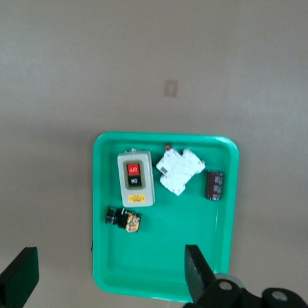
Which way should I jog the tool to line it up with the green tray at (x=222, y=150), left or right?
Right.

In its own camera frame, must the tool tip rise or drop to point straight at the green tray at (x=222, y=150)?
Up.

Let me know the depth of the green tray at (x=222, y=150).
44.5 centimetres.

